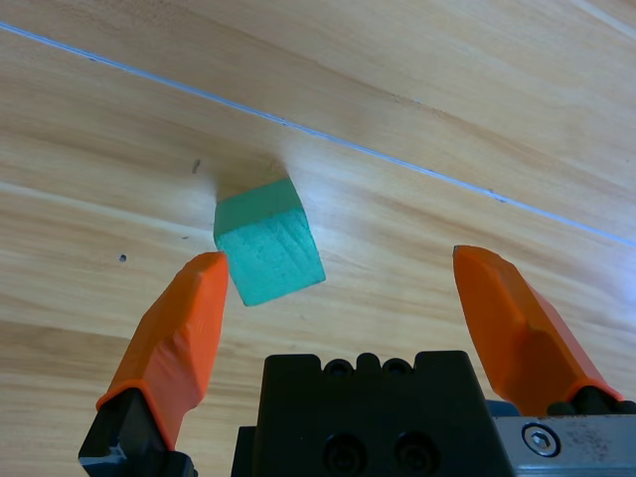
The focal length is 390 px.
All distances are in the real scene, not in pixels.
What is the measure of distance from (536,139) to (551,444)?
0.20 metres

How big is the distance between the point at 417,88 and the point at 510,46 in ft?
0.17

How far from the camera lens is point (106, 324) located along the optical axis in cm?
21.8

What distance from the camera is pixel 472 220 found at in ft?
0.77

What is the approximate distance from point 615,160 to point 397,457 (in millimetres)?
256

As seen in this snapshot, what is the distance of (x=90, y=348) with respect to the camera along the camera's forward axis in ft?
0.73

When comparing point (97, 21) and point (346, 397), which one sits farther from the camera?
point (97, 21)

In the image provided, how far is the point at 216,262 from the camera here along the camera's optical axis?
125mm

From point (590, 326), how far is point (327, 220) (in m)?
0.24

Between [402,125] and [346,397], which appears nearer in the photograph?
[346,397]

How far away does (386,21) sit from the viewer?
0.18 metres

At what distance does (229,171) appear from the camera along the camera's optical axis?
0.634ft

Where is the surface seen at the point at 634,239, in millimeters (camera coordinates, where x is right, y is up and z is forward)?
(220, 1, 268)

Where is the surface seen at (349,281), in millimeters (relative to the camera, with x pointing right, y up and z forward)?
(19, -24, 237)

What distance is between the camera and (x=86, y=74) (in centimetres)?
16.3

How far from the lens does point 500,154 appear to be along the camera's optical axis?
0.716 ft

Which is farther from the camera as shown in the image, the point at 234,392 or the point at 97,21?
the point at 234,392

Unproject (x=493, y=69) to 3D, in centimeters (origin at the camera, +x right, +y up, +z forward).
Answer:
(8.9, 8.7, 19.6)

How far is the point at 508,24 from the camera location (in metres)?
0.19

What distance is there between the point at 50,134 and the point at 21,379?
0.15m

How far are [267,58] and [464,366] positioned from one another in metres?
0.15

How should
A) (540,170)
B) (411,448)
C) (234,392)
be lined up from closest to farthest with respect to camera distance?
(411,448) → (540,170) → (234,392)

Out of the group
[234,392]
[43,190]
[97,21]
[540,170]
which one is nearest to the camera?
[97,21]
